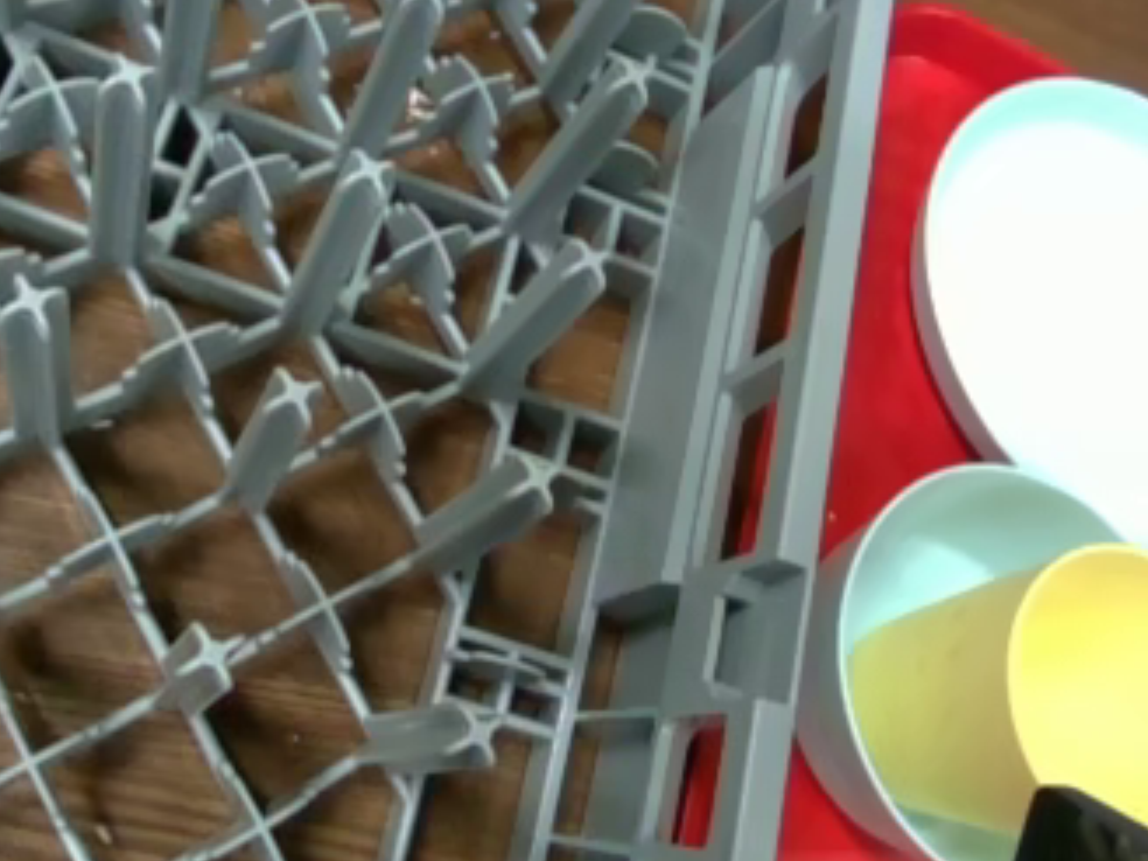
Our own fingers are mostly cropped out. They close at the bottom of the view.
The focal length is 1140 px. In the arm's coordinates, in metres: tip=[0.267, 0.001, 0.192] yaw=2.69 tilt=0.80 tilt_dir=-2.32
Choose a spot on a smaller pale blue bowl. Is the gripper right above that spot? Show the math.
Smaller pale blue bowl: pixel (978, 526)
Spot straight below the gripper: (218, 816)
Error right in the image ~ 0.218 m
Error up in the image ~ 0.086 m
Image right, in the arm's axes = (cos(yaw), sin(yaw)) = (cos(2.69), sin(2.69)) = (-0.900, 0.436)
Image up, in the arm's axes = (-sin(yaw), cos(yaw)) = (-0.436, -0.900)
Move = error right * image right + error up * image up = 0.218 * (-0.900, 0.436) + 0.086 * (-0.436, -0.900) = (-0.234, 0.018) m
Target = tip + move = (0.267, 0.001) + (-0.234, 0.018) = (0.033, 0.019) m
Length of the move = sqrt((-0.234)**2 + 0.018**2) = 0.235 m
Lined up (within 0.02 m)? 0.235 >= 0.02, so no
